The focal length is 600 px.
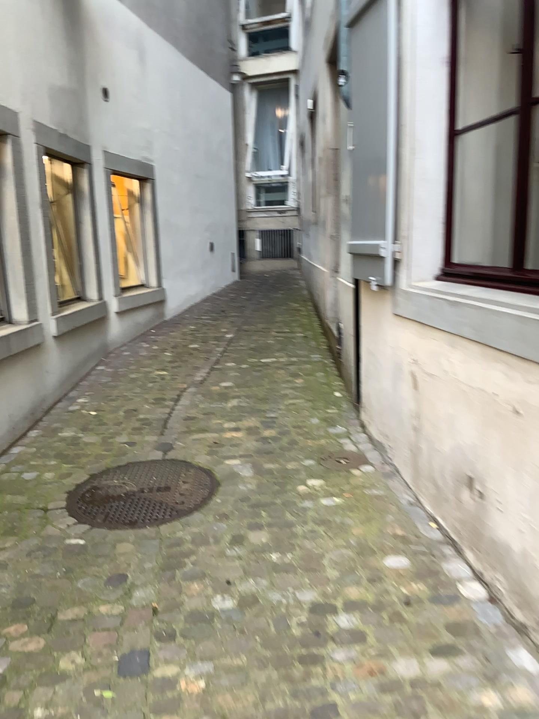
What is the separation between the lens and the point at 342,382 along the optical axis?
14.6 feet

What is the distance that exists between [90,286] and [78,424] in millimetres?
1444

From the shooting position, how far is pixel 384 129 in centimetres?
287

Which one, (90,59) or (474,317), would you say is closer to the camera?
(474,317)

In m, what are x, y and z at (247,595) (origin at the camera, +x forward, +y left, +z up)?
(2.15, 0.08, -0.88)

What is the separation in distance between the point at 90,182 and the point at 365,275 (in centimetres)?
278

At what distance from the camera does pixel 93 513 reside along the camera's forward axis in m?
2.77

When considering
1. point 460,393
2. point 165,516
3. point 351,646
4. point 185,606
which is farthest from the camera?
point 165,516

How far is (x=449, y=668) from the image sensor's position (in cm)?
179

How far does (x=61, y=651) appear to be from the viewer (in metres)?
1.93

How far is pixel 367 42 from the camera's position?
113 inches

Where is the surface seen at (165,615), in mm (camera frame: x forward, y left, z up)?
(2066, 354, -908)

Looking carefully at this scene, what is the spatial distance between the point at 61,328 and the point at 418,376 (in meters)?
2.68

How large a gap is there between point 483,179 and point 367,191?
56cm

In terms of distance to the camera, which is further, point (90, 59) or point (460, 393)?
point (90, 59)

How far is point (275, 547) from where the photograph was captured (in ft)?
8.00

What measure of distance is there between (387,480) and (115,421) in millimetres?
1880

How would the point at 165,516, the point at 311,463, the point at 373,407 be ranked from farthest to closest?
the point at 373,407 → the point at 311,463 → the point at 165,516

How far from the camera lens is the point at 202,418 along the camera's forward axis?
157 inches

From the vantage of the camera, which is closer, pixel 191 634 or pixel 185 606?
pixel 191 634

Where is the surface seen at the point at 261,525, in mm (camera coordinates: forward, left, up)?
(2619, 32, -758)

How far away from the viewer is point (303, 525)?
260 centimetres

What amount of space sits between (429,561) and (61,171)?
376cm
